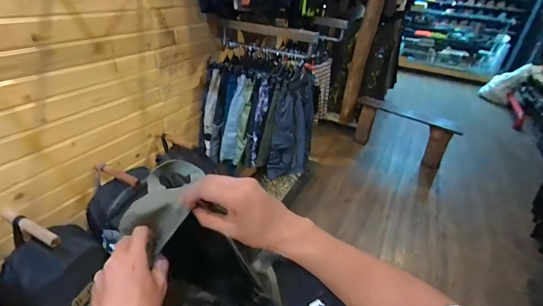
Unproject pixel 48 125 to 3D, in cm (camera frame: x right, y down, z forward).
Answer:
(-68.3, -8.3, 93.0)

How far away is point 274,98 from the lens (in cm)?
141.9

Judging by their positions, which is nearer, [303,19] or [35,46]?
[35,46]

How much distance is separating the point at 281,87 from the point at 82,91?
2.576ft

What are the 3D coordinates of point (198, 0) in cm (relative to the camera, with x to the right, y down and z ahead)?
(-32.0, -66.7, 132.5)

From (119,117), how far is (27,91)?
324 mm

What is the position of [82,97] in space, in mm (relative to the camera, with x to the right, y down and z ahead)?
(-625, -183, 1003)

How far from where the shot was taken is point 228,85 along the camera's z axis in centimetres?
147.3

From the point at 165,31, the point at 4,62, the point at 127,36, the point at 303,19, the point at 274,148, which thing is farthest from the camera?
the point at 303,19

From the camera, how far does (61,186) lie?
39.45 inches

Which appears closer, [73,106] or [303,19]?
[73,106]

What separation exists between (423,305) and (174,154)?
1.212m

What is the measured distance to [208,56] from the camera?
1515 millimetres

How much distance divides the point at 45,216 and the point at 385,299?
1041 mm

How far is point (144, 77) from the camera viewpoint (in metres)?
1.195

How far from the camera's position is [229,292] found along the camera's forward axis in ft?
1.872

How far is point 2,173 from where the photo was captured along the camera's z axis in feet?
2.773

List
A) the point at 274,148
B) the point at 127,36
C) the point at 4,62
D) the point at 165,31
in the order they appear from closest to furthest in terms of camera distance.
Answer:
the point at 4,62
the point at 127,36
the point at 165,31
the point at 274,148

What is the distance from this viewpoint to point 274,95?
140.8 centimetres

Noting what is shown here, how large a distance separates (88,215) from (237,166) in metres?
0.735

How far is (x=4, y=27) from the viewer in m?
0.762

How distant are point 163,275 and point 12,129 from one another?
0.769m
